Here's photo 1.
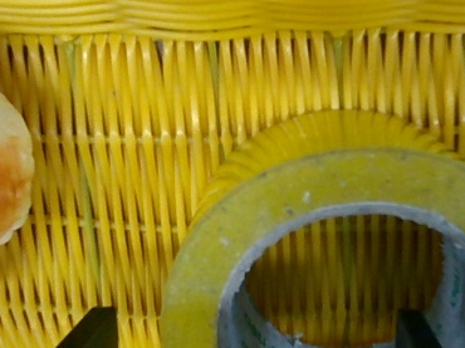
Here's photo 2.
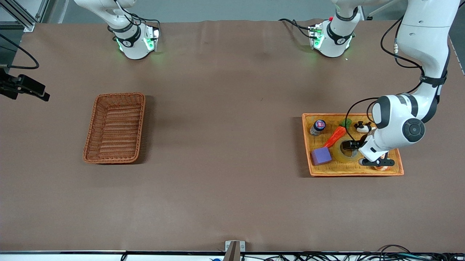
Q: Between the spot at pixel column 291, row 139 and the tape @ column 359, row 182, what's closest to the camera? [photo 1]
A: tape @ column 359, row 182
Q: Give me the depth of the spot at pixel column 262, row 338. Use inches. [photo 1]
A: 6.8
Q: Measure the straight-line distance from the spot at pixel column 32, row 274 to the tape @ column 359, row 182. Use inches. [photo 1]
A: 5.2
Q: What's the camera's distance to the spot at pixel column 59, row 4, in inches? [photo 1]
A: 5.5
